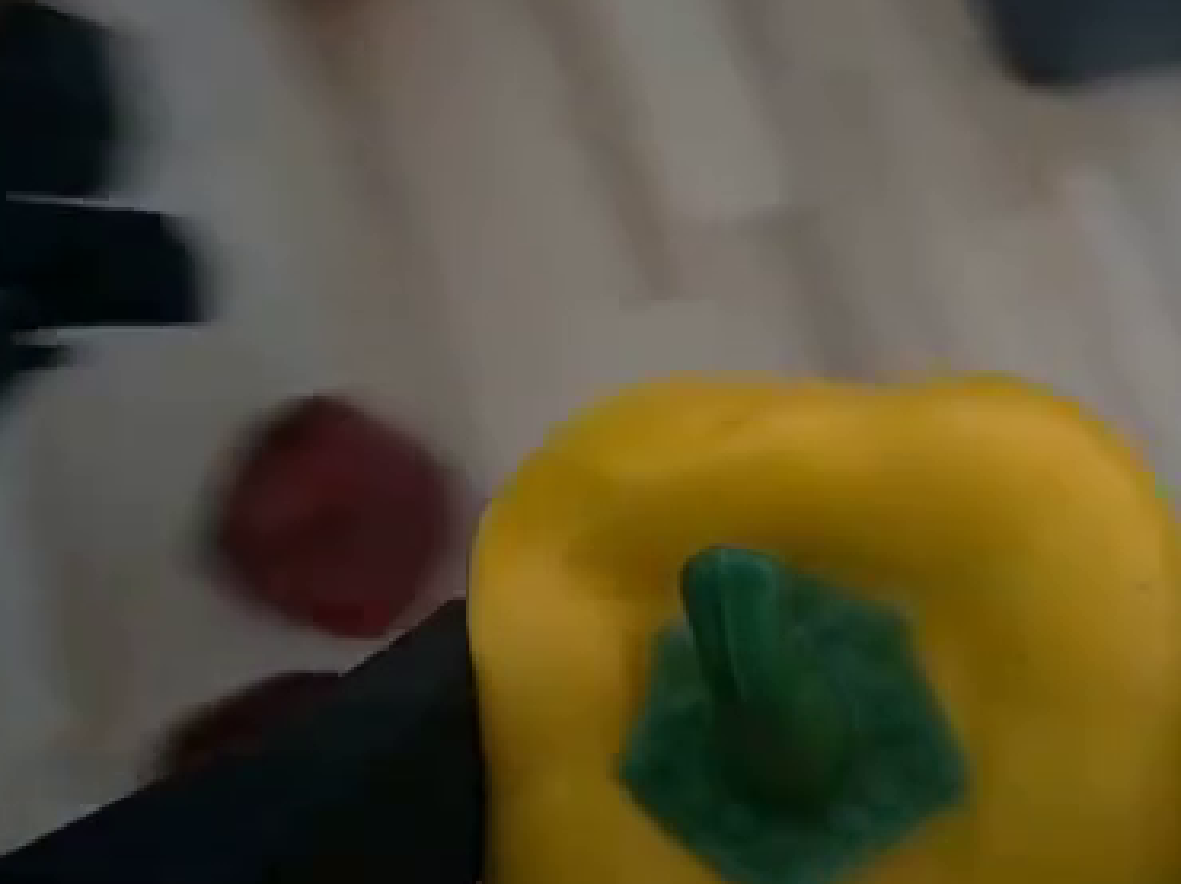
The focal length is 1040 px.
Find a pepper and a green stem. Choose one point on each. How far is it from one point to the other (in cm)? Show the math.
Pepper: pixel (831, 607), depth ≈ 9.2 cm
Green stem: pixel (780, 713), depth ≈ 8.3 cm
Difference across the image ≈ 0.9 cm
Depth difference = 9.2 - 8.3 = 0.9 cm
Straight-line distance = sqrt(difference across the image^2 + depth difference^2) = sqrt(0.9^2 + 0.9^2) = 1.3 cm
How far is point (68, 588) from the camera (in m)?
0.316
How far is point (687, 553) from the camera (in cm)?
9.2
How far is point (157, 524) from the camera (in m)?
0.324
